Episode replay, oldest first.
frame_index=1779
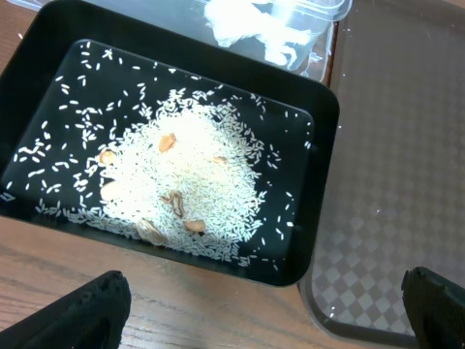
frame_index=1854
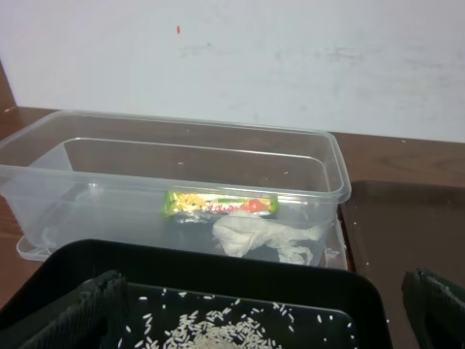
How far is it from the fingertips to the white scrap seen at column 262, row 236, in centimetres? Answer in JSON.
{"answer_cm": 21.3}
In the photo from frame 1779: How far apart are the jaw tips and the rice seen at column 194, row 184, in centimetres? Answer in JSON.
{"answer_cm": 20.1}
